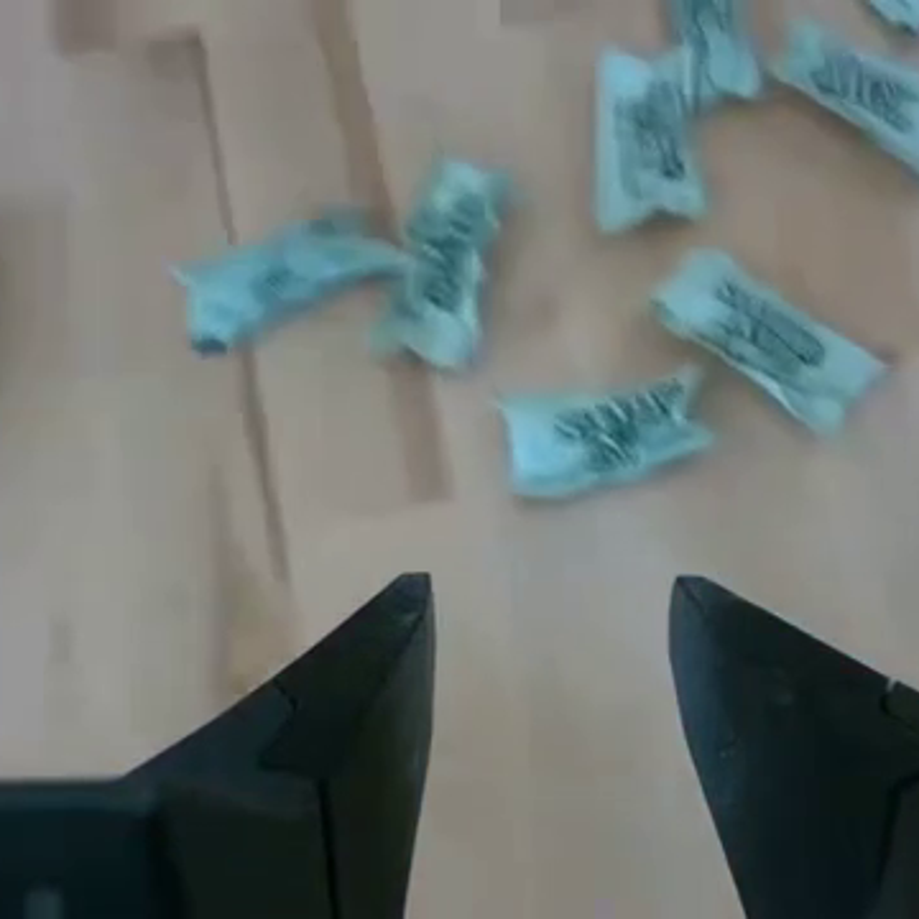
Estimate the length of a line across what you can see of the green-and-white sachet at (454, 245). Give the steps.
Real size ≈ 5.2 cm
Endpoints: (422, 358), (477, 167)
Apparent size = √((477 - 422)² + (358 - 167)²) = 199 px
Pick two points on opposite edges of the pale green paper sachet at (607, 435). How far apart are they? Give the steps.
Real size ≈ 4.3 cm
Endpoints: (511, 453), (689, 421)
Apparent size = √((689 - 511)² + (453 - 421)²) = 181 px
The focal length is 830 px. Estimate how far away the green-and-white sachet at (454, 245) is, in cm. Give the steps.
Distance = focal length · real size / apparent size = 830 · 5.2 / 199 = 21.7 cm
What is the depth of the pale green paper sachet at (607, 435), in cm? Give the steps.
Distance = focal length · real size / apparent size = 830 · 4.3 / 181 = 19.7 cm
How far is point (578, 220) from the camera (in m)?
0.223
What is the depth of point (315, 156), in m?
0.230
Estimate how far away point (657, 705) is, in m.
0.191
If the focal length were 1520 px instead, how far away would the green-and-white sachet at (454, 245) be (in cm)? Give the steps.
Distance = focal length · real size / apparent size = 1520 · 5.2 / 199 = 39.7 cm
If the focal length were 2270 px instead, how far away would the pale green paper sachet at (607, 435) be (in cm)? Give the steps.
Distance = focal length · real size / apparent size = 2270 · 4.3 / 181 = 53.9 cm
